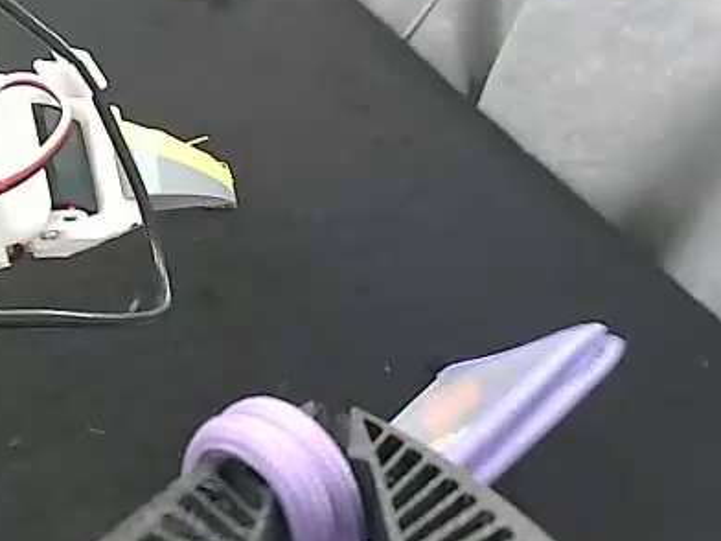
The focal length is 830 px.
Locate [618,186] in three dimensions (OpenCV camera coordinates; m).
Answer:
(0.194, -0.063, 0.613)

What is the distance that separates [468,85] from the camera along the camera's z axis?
2.253ft

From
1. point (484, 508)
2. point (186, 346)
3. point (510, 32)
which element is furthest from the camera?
point (510, 32)

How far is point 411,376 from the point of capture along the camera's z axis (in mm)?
450

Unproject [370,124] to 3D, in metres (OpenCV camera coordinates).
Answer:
(0.007, -0.103, 0.587)

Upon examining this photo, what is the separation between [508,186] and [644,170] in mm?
107

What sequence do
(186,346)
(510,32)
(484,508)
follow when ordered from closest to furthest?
(484,508), (186,346), (510,32)

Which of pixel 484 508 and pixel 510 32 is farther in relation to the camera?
pixel 510 32

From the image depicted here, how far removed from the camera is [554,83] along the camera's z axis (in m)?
0.609

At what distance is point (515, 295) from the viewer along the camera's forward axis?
50.8cm

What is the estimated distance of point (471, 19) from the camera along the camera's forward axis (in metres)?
0.655

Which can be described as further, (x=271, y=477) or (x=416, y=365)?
(x=416, y=365)

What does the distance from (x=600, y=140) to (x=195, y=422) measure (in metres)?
0.365

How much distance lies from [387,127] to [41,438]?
31.4 cm

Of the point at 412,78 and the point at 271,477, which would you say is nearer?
the point at 271,477

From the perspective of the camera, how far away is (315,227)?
1.684 feet

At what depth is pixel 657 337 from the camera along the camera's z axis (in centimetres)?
51.0

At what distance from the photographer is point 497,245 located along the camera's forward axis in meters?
0.534

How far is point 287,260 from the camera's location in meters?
0.490

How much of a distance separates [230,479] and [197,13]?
0.563 m

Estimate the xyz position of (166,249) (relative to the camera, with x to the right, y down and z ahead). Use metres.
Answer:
(-0.110, -0.012, 0.480)

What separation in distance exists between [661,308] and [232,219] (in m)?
0.278

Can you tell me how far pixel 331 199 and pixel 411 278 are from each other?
0.077 m
